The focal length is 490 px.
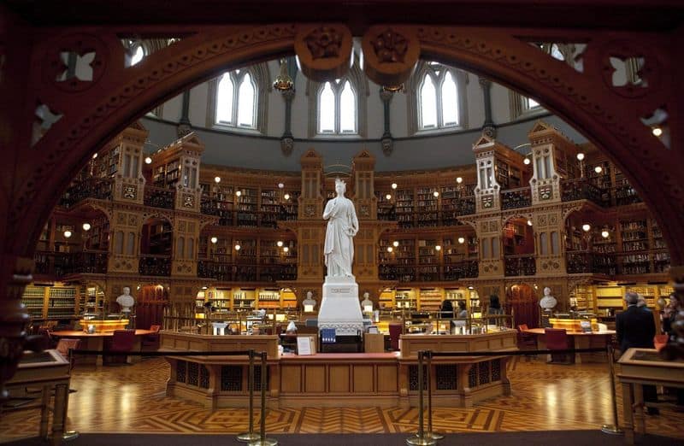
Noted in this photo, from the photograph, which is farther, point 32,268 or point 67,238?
point 67,238

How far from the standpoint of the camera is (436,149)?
76.5 feet

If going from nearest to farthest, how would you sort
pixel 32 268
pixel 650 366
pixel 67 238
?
pixel 32 268, pixel 650 366, pixel 67 238

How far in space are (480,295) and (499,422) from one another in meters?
12.6

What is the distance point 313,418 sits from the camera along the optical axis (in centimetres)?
661

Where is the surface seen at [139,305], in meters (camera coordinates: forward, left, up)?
(17.47, 7.26, -2.96)

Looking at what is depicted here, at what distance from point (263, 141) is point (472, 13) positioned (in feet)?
71.3

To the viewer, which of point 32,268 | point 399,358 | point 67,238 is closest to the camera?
point 32,268

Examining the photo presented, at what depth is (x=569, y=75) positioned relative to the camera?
2.67 m

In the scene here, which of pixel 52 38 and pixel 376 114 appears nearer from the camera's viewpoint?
pixel 52 38

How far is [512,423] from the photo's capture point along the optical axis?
6.32 metres

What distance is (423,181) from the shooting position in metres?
22.2

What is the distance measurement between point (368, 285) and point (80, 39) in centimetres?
1768

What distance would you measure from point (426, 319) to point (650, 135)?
6.84m

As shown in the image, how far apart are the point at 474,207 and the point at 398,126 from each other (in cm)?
659

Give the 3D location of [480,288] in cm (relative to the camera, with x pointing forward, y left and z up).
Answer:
(1856, -530, -250)

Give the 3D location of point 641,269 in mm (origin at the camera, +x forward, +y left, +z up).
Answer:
(16984, -10460, -1626)

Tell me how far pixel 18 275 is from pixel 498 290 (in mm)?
17562

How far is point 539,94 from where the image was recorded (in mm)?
2725

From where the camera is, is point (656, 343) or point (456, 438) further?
point (656, 343)

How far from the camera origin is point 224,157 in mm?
22938

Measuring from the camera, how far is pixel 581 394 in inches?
333

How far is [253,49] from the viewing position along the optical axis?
2754 mm
